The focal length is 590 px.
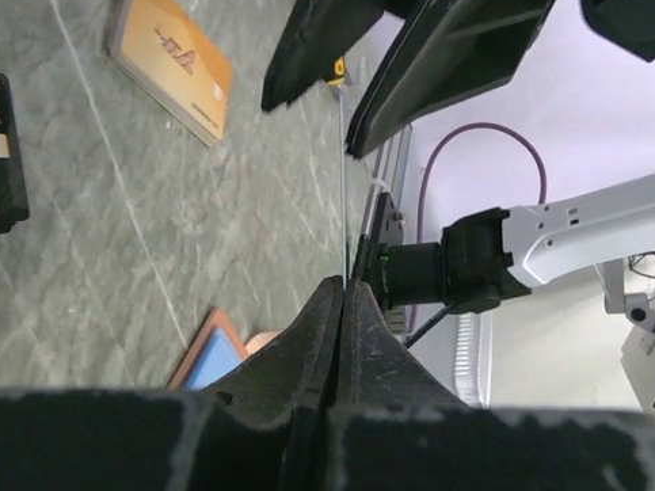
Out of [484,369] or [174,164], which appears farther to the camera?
[484,369]

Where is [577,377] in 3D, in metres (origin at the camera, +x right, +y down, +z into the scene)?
(0.683, 0.361, 1.562)

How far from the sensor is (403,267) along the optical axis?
1.904 feet

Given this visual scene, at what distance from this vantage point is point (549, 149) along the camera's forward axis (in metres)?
0.783

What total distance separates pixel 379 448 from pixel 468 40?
159 millimetres

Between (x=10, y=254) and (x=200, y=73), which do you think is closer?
(x=10, y=254)

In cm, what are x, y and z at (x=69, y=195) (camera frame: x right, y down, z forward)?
(-10.8, -2.1, 25.3)

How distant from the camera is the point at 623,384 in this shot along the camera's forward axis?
1543 mm

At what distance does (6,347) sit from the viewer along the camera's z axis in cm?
22.0

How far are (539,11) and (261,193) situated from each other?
26.2cm

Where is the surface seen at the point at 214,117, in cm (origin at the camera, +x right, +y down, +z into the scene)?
(-6.4, -7.4, 34.2)

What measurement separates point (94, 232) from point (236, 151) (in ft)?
0.449

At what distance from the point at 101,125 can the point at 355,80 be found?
39.1 cm

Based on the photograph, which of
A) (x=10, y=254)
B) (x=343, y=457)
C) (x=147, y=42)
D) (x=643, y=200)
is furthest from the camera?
(x=643, y=200)

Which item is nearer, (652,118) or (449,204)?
(652,118)

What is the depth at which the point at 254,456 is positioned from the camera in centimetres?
4.5

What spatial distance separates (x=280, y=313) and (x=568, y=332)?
119.0 cm

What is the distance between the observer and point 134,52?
283 millimetres

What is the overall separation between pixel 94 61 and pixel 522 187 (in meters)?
0.693

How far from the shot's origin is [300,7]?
0.466ft

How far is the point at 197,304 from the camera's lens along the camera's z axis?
328 millimetres

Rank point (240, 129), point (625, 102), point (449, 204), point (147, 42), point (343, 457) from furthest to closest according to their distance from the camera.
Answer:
point (449, 204) > point (625, 102) > point (240, 129) > point (147, 42) > point (343, 457)

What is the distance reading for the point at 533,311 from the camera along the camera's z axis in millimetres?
1375
